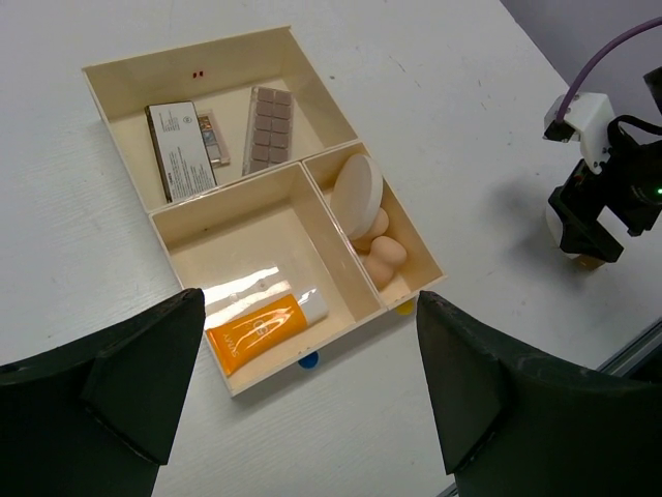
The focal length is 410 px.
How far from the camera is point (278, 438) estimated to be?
368 millimetres

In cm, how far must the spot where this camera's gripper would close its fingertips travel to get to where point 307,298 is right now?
27.1

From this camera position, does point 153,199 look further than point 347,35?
No

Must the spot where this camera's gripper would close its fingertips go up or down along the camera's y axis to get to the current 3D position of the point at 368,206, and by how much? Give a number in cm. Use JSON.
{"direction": "up", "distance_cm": 6.0}

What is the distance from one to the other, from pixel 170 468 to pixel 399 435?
0.211 metres

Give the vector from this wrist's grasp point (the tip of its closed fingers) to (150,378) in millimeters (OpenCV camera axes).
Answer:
(-39, 16, -45)

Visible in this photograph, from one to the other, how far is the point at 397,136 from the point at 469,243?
0.168m

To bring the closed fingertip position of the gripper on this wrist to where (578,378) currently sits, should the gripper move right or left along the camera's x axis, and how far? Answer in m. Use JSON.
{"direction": "right", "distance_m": 0.050}

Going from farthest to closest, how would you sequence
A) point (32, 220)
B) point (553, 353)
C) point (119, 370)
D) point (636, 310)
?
point (636, 310), point (553, 353), point (32, 220), point (119, 370)

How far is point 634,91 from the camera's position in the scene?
2.066ft

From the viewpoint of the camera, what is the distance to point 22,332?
1.148 ft

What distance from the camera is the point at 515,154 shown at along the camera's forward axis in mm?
571

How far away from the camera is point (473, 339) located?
9.6 cm

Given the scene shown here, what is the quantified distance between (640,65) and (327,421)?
27.25 inches

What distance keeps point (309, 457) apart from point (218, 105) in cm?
39.4

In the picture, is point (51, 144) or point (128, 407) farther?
point (51, 144)

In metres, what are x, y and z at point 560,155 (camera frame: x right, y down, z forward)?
(0.349, -0.142, 0.592)

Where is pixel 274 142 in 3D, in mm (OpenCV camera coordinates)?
(-56, -126, 466)

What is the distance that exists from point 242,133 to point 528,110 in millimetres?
436

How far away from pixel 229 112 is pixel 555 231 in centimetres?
42.5

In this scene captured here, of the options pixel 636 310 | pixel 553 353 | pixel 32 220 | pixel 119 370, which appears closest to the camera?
pixel 119 370

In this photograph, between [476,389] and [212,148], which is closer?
[476,389]

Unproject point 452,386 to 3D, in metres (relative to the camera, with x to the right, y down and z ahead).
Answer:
(0.034, 0.035, 0.107)

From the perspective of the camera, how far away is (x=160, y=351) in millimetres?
110

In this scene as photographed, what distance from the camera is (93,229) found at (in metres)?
0.397

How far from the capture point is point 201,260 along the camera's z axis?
40.8 cm

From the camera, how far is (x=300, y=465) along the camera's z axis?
0.364 metres
